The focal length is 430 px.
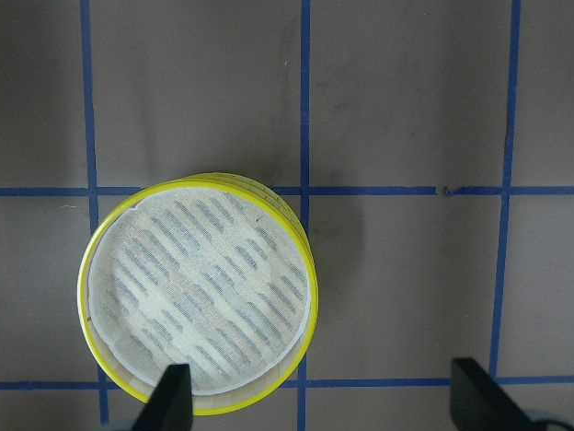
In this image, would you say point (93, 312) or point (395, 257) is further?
point (395, 257)

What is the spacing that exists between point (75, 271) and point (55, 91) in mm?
207

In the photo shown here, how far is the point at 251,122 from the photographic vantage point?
48.4cm

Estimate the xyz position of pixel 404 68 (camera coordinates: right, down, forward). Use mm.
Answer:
(133, -166, 479)

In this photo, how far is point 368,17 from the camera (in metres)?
0.470

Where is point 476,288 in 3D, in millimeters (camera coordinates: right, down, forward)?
(230, 89, 516)

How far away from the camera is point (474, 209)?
503 mm

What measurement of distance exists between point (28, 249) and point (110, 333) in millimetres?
176

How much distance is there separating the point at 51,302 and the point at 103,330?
5.85 inches

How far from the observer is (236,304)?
42.3cm

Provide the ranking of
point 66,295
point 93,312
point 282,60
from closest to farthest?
point 93,312, point 282,60, point 66,295

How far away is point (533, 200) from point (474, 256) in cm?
9.5

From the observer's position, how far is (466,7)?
1.544ft

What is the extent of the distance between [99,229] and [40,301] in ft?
0.682

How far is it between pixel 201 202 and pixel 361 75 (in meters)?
0.232

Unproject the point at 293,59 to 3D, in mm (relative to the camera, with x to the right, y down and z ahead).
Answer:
(8, -175, 475)

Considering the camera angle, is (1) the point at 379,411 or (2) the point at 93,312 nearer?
(2) the point at 93,312

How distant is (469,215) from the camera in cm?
50.4

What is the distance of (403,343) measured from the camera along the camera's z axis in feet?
1.721

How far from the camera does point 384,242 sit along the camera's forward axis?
0.506 meters

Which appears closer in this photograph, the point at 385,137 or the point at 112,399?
the point at 385,137

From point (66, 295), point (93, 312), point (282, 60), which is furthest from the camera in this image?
point (66, 295)

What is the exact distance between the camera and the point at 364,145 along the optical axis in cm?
49.0
